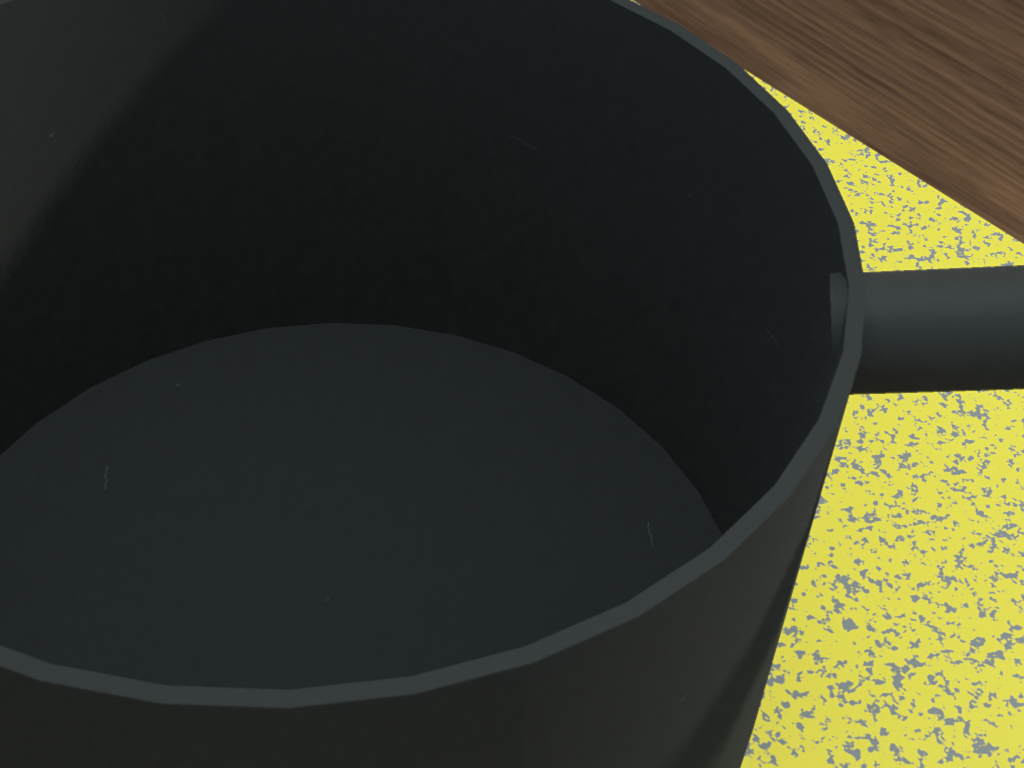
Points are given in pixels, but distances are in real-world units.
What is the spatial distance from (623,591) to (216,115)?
0.145 metres

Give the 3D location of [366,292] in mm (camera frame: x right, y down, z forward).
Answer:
(-38, -24, 443)

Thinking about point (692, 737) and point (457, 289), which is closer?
point (692, 737)

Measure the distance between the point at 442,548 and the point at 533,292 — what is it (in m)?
0.071

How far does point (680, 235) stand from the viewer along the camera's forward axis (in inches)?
14.99

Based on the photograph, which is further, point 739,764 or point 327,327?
point 327,327

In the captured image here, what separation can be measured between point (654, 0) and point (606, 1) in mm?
1482

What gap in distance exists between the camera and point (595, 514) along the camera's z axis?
407 millimetres

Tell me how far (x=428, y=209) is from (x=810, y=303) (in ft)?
0.403

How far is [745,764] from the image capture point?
14.37 inches

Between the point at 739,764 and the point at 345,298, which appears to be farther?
the point at 345,298

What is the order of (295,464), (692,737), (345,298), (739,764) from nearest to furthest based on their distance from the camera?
(692,737) < (739,764) < (295,464) < (345,298)

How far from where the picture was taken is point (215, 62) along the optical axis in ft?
1.276

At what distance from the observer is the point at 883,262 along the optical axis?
480mm

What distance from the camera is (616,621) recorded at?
24.8 cm

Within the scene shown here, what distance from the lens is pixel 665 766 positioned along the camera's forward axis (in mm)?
295

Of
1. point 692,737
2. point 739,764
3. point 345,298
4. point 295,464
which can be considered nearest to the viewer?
point 692,737

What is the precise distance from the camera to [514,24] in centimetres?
37.8

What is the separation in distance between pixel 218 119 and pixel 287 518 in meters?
0.095

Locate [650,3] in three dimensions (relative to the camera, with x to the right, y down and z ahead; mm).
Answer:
(145, -399, 1799)

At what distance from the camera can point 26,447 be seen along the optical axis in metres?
0.416

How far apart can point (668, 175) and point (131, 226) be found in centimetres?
13.0

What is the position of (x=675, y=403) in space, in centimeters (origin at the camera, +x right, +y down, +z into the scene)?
(3.9, 0.5, 41.0)
